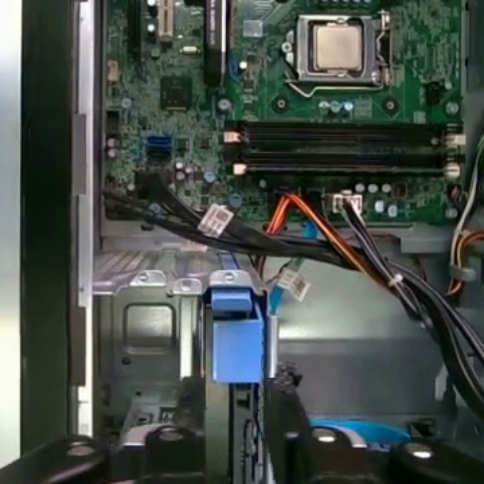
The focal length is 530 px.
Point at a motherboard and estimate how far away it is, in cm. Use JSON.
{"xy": [284, 12], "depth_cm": 36.2}
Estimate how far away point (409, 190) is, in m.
0.36
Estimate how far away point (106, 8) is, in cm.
36.0
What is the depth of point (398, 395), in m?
0.38
